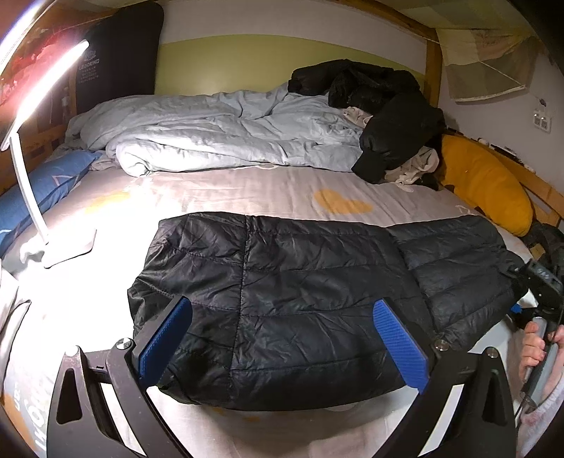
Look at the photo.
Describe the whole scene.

A bed with a pale sheet fills most of the view, with a black padded item lying in the middle and a crumpled light grey-blue cover and a heap of dark clothing behind it. A lit white lamp stands on the left, and an orange cushion is on the right. Black gripper jaws with blue pads reach in from the bottom, and a hand holding a dark device is at the right edge.

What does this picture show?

It shows a black puffy padded item laid out on a bed with pale sheets, seen between two gripper jaws with blue pads.

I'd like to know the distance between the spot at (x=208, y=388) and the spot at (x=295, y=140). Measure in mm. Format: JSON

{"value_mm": 772}

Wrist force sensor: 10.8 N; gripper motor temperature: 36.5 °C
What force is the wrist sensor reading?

10.8 N

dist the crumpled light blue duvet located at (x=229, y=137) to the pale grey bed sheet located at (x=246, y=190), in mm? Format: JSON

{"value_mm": 292}

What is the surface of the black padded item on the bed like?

It is wrinkled and slightly shiny, with stitched seams dividing it into puffy sections.

